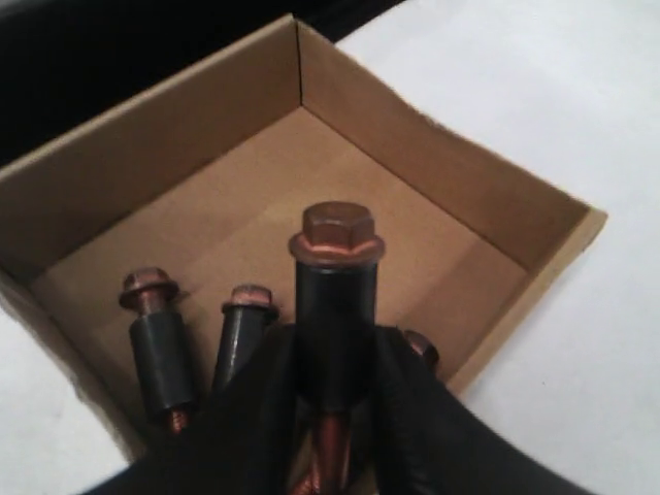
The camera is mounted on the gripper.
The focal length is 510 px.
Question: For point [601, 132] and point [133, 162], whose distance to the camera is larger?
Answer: point [601, 132]

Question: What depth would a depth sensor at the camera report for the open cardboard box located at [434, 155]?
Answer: ~195 mm

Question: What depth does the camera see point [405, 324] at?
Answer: ~188 mm

